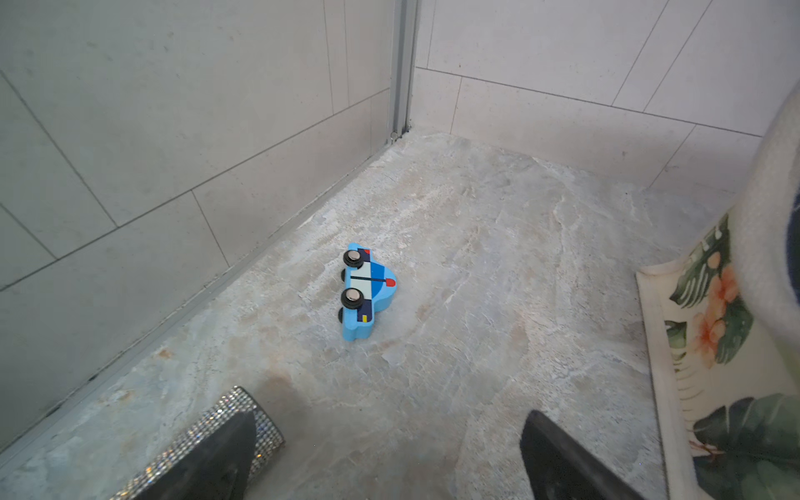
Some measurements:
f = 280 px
In the gripper's forward direction, the gap from the tips to the small toy car measures 121 mm.
With the gripper as reference, the small toy car sits to the left.
